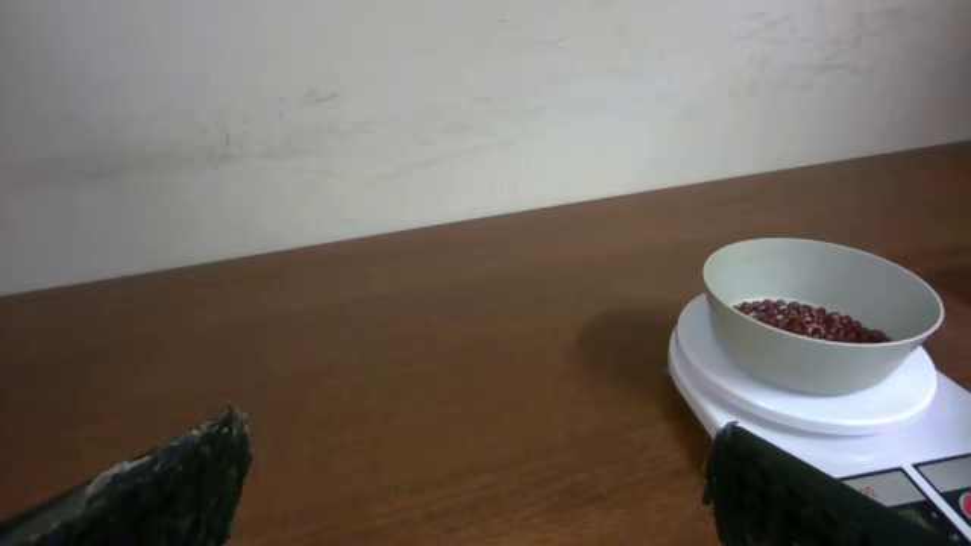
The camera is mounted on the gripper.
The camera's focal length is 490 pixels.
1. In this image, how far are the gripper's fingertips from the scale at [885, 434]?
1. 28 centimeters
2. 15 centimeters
1
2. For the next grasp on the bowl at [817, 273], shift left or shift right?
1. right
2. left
1
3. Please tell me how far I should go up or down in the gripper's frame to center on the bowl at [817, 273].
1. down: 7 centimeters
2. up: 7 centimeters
1
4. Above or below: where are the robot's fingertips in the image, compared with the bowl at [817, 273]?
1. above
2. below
2
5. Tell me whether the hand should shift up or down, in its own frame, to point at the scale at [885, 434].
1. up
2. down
2
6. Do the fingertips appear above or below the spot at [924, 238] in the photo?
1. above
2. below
2
